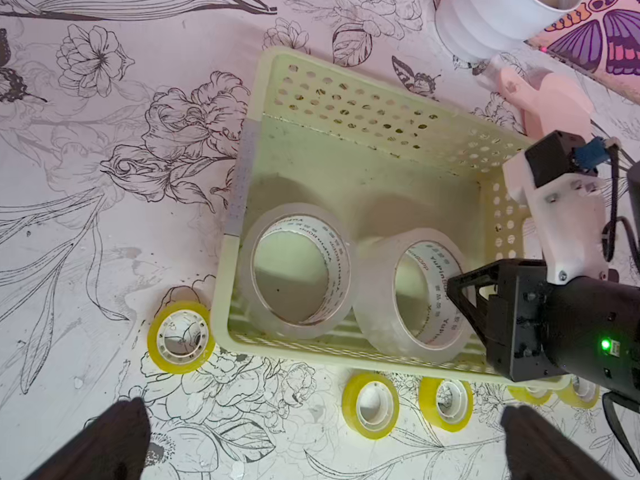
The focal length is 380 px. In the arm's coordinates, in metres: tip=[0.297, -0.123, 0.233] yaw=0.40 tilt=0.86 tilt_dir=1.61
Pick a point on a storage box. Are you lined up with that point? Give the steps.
Storage box: pixel (363, 112)
Where the gripper would land if lowered vertically: (216, 369)
Gap right in the picture ≈ 0.108 m
Gap up in the picture ≈ 0.210 m
Picture right, in the arm's axes = (cos(yaw), sin(yaw)) = (cos(0.40), sin(0.40)) = (0.921, 0.389)
Picture up, in the arm's axes = (-sin(yaw), cos(yaw)) = (-0.389, 0.921)
Move = gap right × picture right + gap up × picture up = 0.108 × (0.921, 0.389) + 0.210 × (-0.389, 0.921) = (0.018, 0.235) m
Goal = tip + move = (0.297, -0.123) + (0.018, 0.235) = (0.315, 0.112) m
Length of the move = √(0.018² + 0.235²) = 0.236 m
Lined up (within 0.02 m)? 0.236 ≥ 0.02, so no
